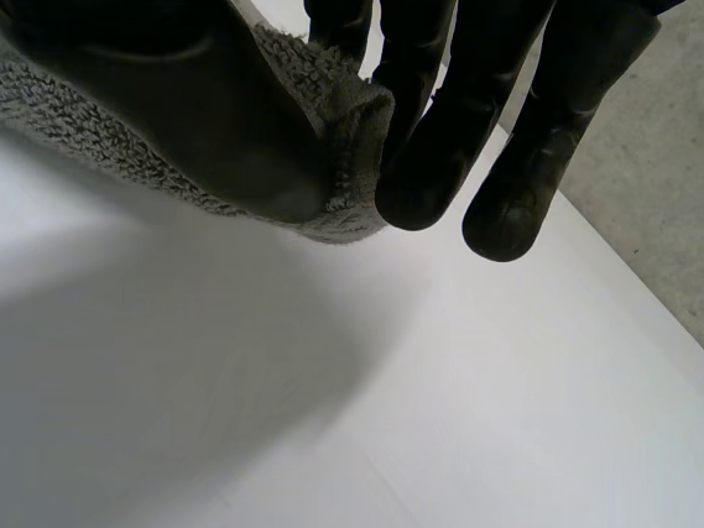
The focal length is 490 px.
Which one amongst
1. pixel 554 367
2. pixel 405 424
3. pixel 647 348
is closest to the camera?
pixel 405 424

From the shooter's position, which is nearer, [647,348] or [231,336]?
[231,336]

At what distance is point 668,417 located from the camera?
35.0cm

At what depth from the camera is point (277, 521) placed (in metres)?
0.129

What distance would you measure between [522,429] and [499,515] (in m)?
0.050

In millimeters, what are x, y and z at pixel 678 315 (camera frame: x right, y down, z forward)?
(393, 62, 585)

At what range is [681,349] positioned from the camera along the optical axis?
1.658 ft

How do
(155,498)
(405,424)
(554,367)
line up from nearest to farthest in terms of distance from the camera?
(155,498), (405,424), (554,367)

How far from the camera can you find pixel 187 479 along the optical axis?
0.122 meters

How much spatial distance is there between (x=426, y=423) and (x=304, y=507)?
6.4 cm

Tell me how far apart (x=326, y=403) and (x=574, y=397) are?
17.5 centimetres

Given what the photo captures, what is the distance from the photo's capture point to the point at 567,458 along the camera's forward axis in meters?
0.232

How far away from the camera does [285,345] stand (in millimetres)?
168

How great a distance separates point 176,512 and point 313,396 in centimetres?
5.7

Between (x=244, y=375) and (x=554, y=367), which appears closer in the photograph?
(x=244, y=375)

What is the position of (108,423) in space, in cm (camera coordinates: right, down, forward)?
(-6.0, 3.9, 11.8)

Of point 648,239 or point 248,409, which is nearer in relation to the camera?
point 248,409

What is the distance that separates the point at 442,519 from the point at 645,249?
0.541 m

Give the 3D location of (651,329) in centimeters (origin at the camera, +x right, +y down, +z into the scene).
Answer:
(29.1, 6.4, 47.3)

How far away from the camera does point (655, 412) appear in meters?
0.338

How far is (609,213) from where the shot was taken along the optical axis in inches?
23.34

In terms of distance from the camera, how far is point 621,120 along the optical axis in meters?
0.560

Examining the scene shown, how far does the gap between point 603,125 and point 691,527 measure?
1.461ft
